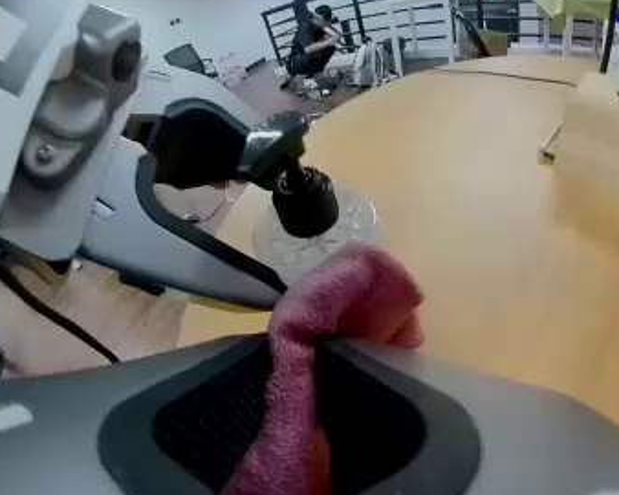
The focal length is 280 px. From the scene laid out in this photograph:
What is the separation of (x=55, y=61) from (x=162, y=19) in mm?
4633

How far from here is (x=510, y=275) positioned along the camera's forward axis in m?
0.202

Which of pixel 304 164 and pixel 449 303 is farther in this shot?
pixel 304 164

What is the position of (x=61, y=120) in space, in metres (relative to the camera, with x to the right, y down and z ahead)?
(-0.079, -0.037, 0.063)

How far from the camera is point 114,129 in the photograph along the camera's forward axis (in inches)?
3.35

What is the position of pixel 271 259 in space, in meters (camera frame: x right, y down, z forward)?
(-0.018, 0.006, 0.133)

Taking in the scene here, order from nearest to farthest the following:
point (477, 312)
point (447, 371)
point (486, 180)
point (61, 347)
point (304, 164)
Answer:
point (447, 371)
point (477, 312)
point (486, 180)
point (304, 164)
point (61, 347)

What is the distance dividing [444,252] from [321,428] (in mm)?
192

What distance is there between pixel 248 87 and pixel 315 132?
12.532 ft

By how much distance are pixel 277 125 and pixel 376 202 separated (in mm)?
215

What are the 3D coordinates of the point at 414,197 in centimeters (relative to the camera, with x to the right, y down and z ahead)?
(11.5, -5.3, 28.8)

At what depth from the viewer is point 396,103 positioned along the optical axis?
439 mm

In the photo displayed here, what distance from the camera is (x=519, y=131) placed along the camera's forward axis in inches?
11.73

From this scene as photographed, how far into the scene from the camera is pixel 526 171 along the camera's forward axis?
25.6 centimetres

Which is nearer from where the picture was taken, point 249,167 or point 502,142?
point 249,167

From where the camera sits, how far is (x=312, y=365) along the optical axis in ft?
0.337

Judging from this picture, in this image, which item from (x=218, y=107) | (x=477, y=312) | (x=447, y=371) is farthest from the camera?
(x=477, y=312)

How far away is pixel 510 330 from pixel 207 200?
1.942m

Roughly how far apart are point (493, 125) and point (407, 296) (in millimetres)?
351

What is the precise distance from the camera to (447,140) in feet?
1.085

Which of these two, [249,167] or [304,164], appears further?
[304,164]

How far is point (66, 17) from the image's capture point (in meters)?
0.050

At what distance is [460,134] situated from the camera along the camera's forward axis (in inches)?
13.04
